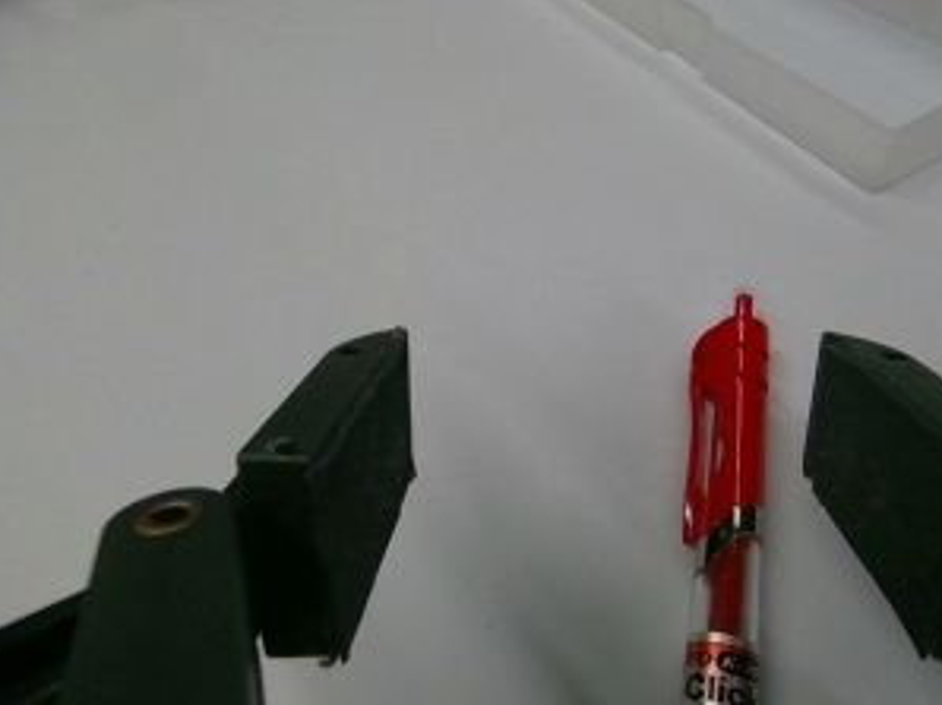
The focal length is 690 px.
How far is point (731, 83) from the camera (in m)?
0.214
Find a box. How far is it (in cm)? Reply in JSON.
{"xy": [886, 49], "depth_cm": 22.4}
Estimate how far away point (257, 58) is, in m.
0.267
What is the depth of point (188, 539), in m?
0.062
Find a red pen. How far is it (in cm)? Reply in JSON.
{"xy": [728, 380], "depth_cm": 14.4}
